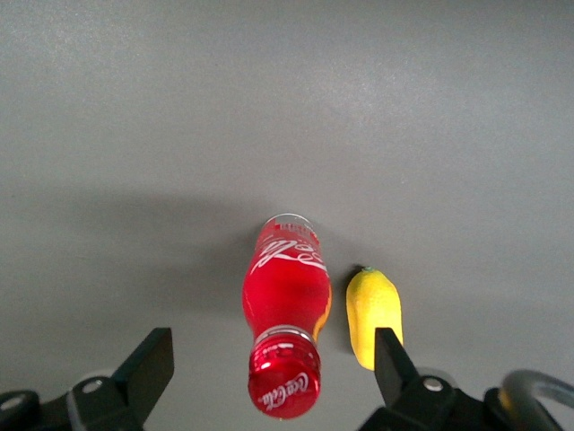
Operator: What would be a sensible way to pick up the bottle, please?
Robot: Close the gripper gently around the sides of the bottle, taking care not to squeeze it too hard or bump the yellow object beside it.
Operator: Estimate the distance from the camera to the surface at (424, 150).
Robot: Approximately 28.1 centimetres.
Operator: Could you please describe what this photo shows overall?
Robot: Two objects lie close together on a plain grey surface: a red Coca-Cola bottle and, to its right, a yellow object shaped like a fruit. Dark gripper fingers reach in from the bottom left and bottom right corners, and soft shadows fall across the surface.
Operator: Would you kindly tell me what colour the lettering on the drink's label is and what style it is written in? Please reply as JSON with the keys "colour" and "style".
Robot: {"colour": "white", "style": "flowing script"}
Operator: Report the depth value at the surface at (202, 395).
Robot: Approximately 32.8 centimetres.
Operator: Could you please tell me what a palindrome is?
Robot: A palindrome is a word or phrase that reads the same forwards and backwards, such as "level".
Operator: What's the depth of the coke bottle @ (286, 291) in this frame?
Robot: Approximately 16.0 centimetres.
